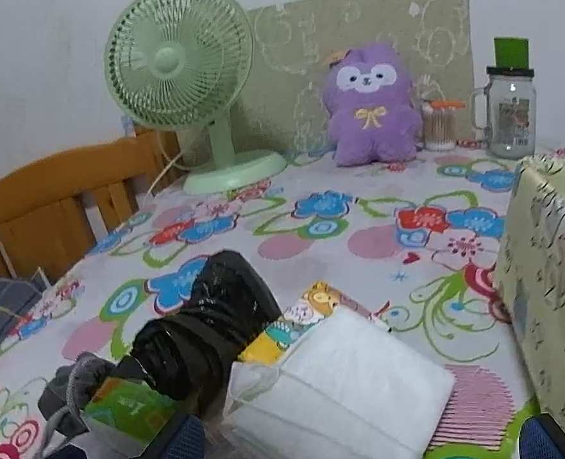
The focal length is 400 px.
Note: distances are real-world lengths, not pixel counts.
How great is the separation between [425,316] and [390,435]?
0.388ft

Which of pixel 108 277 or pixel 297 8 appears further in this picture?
pixel 297 8

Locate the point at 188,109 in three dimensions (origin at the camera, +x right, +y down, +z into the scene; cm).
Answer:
(-13.2, -16.6, 51.6)

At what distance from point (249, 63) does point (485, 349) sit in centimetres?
45.0

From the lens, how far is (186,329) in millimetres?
171

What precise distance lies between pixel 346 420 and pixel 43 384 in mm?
258

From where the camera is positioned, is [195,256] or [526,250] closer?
[526,250]

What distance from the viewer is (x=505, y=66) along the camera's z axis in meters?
0.464

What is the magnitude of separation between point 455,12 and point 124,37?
0.513m

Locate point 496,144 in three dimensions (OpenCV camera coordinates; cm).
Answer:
(30.2, -13.7, 50.9)

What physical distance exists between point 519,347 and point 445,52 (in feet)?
1.870

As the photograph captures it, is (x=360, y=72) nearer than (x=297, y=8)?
Yes

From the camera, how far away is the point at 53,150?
0.832m

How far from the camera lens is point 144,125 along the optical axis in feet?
1.789

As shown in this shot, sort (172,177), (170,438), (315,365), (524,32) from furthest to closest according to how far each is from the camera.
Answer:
(172,177) > (524,32) > (315,365) > (170,438)

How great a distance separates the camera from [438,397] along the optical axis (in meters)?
0.145

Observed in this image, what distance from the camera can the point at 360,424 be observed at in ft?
0.423

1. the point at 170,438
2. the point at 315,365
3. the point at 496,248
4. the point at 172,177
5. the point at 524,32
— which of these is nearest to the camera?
the point at 170,438

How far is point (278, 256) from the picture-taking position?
35.1 centimetres

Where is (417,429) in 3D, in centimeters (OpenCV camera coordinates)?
(5.1, 7.7, 13.2)

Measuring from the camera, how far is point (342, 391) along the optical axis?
13.9 centimetres

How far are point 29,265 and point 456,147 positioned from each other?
1.087m

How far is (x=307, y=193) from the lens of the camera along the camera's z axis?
49.2 centimetres
